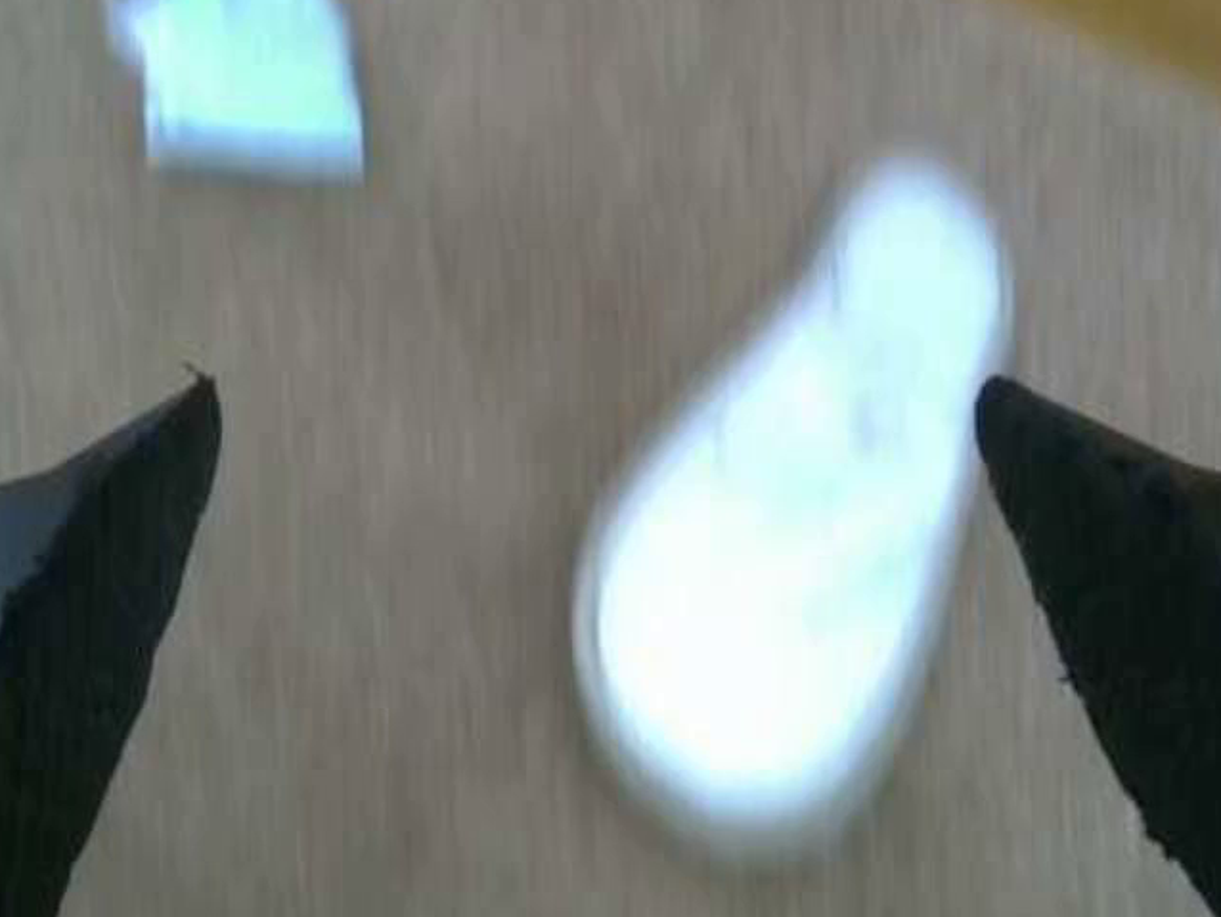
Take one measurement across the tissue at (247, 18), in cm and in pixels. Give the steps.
Real size ≈ 10.6 cm
Edges: (112, 39), (339, 4)
Size in the image = sqrt((339 - 112)^2 + (39 - 4)^2) = 230 px
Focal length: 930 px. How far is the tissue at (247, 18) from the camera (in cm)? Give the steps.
Distance from the camera = focal length * real size / size in the image = 930 * 10.6 / 230 = 42.9 cm
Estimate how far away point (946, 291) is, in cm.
43.0
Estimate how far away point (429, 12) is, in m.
0.47
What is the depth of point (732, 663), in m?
0.34
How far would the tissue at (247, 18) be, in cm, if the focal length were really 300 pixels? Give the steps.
Distance from the camera = focal length * real size / size in the image = 300 * 10.6 / 230 = 13.8 cm
